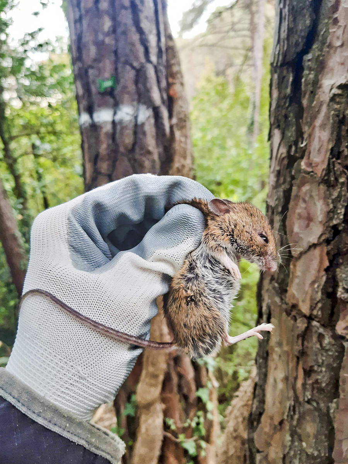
Pixel column 72, row 388 sits 13.5 centimeters from the camera.
A straight line from the white knitted glove at column 100, row 284 to the mouse at column 204, row 281 would be 4.9 centimeters long.
Subtracting the depth of the white knitted glove at column 100, row 284 from that of pixel column 288, row 105 gives 3.5 centimeters.
Given pixel column 17, row 381 and pixel column 79, row 205, the farther one from the lens is pixel column 79, row 205.
Seen from the camera, the mouse at column 204, row 281 lies at a depth of 15.6 centimeters.
